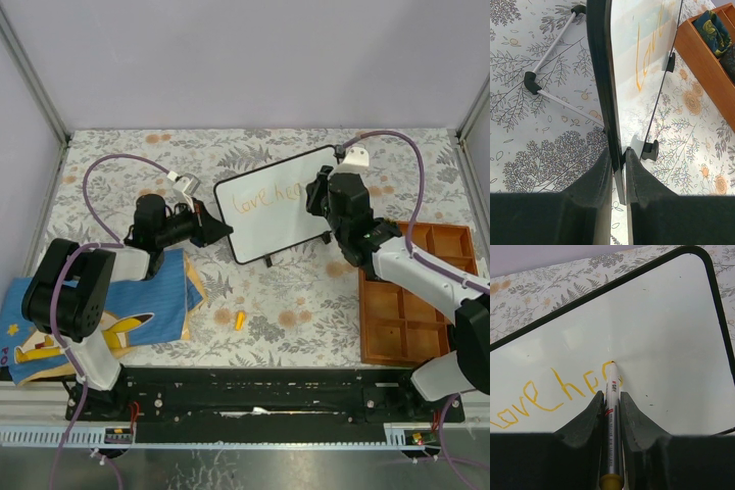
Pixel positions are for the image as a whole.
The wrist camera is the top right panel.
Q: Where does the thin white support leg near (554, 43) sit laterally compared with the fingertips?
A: For the thin white support leg near (554, 43): 0.082 meters left.
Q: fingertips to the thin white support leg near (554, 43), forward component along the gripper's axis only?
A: Approx. 0.165 meters.
